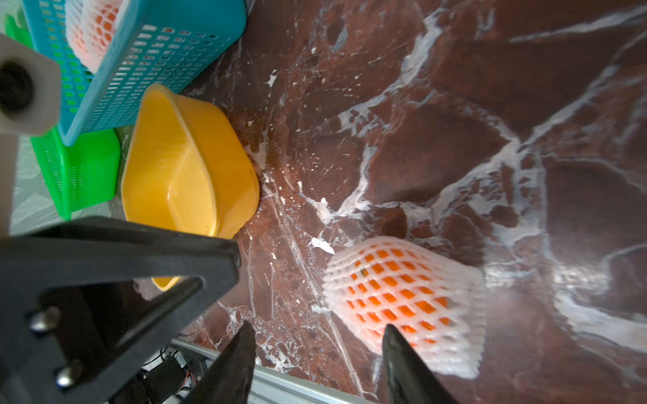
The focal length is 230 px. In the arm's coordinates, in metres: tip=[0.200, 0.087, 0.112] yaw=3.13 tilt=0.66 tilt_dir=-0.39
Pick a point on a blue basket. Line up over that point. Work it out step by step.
Blue basket: at (174, 35)
Spot straight below the gripper: (368, 275)
Error right in the picture ≈ -0.173 m
Error up in the picture ≈ 0.151 m
Picture right, in the arm's axes = (cos(yaw), sin(yaw)) = (cos(3.13), sin(3.13)) = (-1.000, 0.012)
Picture up, in the arm's axes = (-sin(yaw), cos(yaw)) = (-0.012, -1.000)
Move = error right × picture right + error up × picture up = -0.173 × (-1.000, 0.012) + 0.151 × (-0.012, -1.000) = (0.171, -0.153) m
New position = tip + move = (0.200, 0.087) + (0.171, -0.153) = (0.371, -0.066) m
Length of the move = √(0.171² + (-0.153)²) = 0.229 m
Lined up before the move (within 0.02 m)? 0.229 ≥ 0.02, so no
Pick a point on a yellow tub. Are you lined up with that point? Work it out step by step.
Yellow tub: at (189, 181)
Spot straight below the gripper: (368, 275)
Error right in the picture ≈ -0.295 m
Error up in the picture ≈ 0.021 m
Picture right, in the arm's axes = (cos(yaw), sin(yaw)) = (cos(3.13), sin(3.13)) = (-1.000, 0.012)
Picture up, in the arm's axes = (-sin(yaw), cos(yaw)) = (-0.012, -1.000)
Move = error right × picture right + error up × picture up = -0.295 × (-1.000, 0.012) + 0.021 × (-0.012, -1.000) = (0.295, -0.025) m
New position = tip + move = (0.200, 0.087) + (0.295, -0.025) = (0.495, 0.062) m
Length of the move = √(0.295² + (-0.025)²) = 0.296 m
Lined up (within 0.02 m)? 0.296 ≥ 0.02, so no
